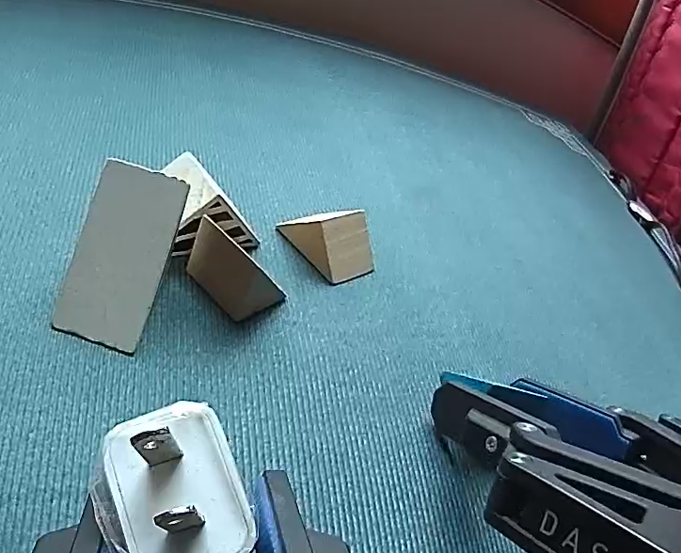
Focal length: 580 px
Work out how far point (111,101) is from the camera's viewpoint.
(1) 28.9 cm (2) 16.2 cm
(1) 28.9 cm
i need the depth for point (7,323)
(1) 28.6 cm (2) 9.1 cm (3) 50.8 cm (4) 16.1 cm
(4) 16.1 cm
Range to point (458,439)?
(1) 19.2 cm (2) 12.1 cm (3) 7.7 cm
(1) 19.2 cm
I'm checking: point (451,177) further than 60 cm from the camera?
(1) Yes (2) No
(2) No
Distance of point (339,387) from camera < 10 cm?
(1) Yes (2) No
(2) No
